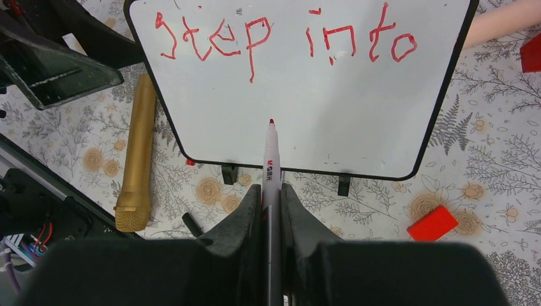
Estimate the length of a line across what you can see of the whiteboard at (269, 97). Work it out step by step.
Actual size ≈ 29.9 cm
Edges: (158, 97), (443, 97)
Apparent size = 443 - 158 = 285 px
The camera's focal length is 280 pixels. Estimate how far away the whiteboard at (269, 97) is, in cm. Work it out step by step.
Distance = focal length * actual size / apparent size = 280 * 29.9 / 285 = 29.4 cm
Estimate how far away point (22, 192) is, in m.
0.461
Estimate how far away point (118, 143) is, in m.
0.444
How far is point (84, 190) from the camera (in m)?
0.447
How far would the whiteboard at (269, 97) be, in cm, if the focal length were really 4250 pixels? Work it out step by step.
Distance = focal length * actual size / apparent size = 4250 * 29.9 / 285 = 445.9 cm
